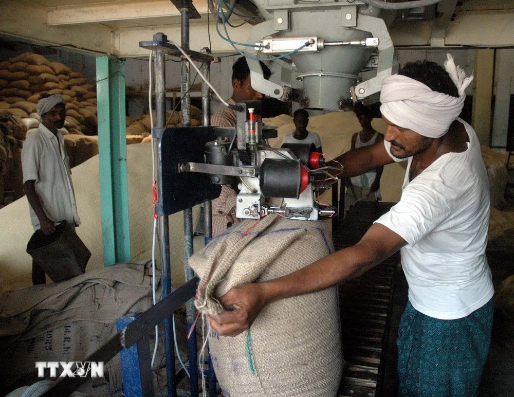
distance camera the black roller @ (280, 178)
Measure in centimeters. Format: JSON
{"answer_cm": 214.2}

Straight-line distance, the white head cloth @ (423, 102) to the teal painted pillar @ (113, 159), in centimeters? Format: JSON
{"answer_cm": 307.2}

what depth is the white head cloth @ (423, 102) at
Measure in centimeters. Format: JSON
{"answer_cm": 216.4}

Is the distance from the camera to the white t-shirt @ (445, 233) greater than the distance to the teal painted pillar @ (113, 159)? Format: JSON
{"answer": false}

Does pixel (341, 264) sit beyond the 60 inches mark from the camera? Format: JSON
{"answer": true}

